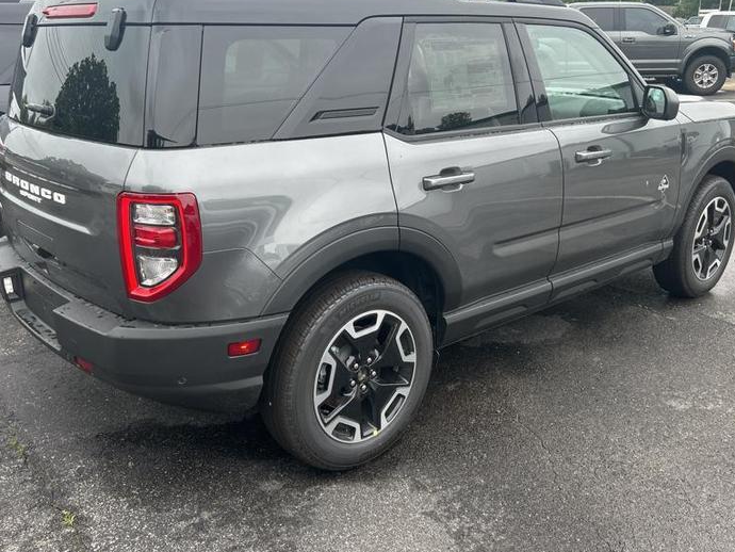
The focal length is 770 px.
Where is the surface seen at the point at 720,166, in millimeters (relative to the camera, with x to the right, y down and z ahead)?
(2223, -688, 4787)

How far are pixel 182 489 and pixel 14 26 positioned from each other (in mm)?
4109

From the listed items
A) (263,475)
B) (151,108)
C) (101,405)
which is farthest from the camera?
(101,405)

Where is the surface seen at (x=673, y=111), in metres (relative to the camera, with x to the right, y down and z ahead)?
(1.61, -0.86, 3.99)

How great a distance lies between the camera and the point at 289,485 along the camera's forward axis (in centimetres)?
299

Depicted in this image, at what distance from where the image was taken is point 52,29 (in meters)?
3.05

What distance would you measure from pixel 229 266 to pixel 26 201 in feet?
3.55

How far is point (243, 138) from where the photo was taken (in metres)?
2.60

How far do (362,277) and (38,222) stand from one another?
1.28m

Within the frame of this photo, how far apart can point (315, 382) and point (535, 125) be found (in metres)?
1.61

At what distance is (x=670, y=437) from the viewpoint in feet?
10.8

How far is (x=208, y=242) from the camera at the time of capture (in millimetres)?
2490

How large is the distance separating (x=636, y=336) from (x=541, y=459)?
1543 mm

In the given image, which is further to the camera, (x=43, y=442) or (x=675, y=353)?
(x=675, y=353)

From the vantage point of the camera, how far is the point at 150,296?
253 centimetres

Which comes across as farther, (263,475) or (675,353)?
(675,353)

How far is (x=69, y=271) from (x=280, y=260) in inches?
33.2

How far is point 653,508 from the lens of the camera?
2820mm

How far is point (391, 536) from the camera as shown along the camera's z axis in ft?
8.82

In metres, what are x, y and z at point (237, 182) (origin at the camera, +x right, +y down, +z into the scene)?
(-0.43, -0.31, 2.53)

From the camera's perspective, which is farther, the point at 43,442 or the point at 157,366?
the point at 43,442

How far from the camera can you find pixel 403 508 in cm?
284

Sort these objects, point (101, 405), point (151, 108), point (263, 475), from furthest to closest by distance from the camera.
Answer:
1. point (101, 405)
2. point (263, 475)
3. point (151, 108)
